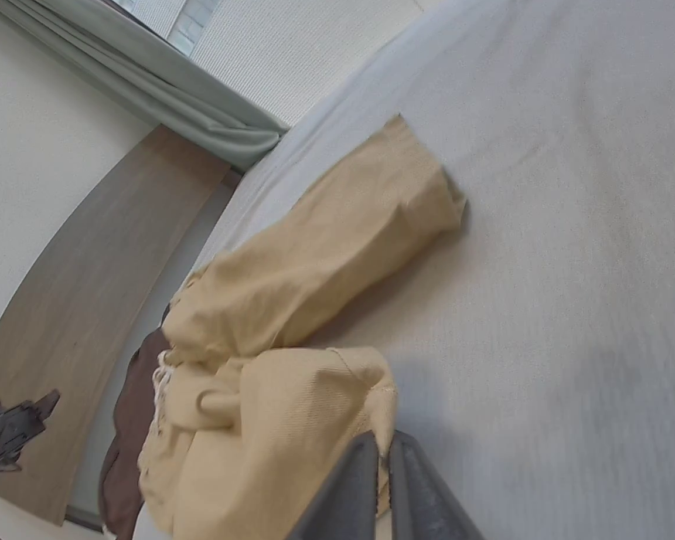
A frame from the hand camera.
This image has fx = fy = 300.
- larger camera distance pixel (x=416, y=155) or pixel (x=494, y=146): pixel (x=416, y=155)
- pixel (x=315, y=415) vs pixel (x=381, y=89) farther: pixel (x=381, y=89)
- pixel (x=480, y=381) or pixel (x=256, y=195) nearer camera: pixel (x=480, y=381)
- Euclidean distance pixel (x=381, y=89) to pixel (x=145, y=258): 96.9 cm
